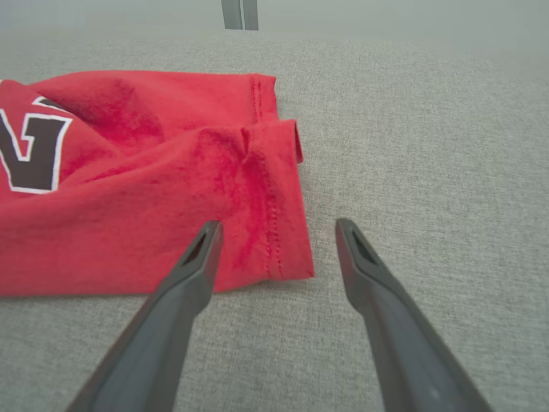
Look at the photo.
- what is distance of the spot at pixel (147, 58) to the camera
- 268 millimetres.
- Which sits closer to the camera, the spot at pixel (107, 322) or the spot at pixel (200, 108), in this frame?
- The spot at pixel (107, 322).
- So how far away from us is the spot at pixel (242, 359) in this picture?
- 114 millimetres.
